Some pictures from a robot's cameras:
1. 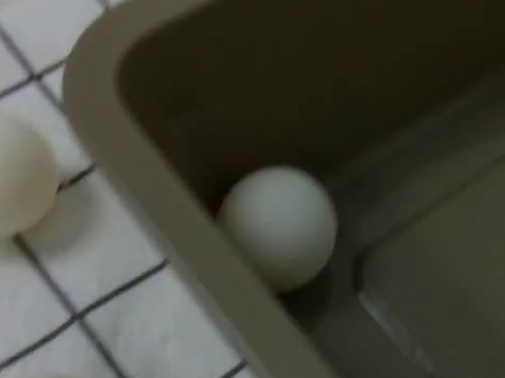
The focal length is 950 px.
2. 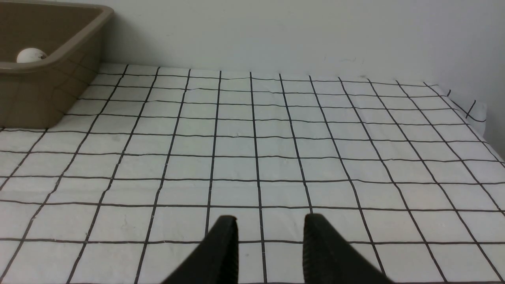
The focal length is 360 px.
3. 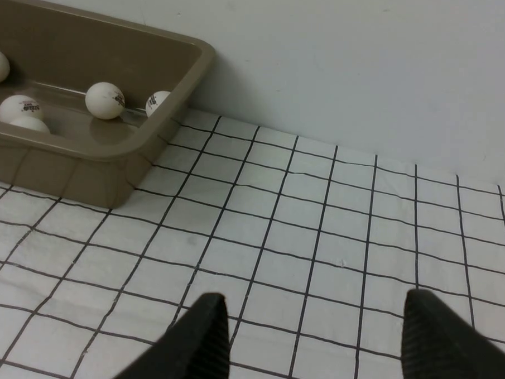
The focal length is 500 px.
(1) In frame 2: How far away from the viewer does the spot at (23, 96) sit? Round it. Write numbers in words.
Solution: Thirty-seven centimetres
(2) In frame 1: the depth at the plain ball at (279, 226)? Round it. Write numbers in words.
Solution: Thirty-one centimetres
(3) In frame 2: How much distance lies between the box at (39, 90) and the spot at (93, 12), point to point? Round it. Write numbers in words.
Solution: Eighteen centimetres
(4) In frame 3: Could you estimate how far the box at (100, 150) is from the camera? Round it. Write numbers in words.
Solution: Forty centimetres
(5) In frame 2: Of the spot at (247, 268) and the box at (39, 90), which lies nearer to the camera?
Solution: The spot at (247, 268)
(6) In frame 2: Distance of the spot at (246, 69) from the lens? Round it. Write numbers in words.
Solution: Fifty-eight centimetres
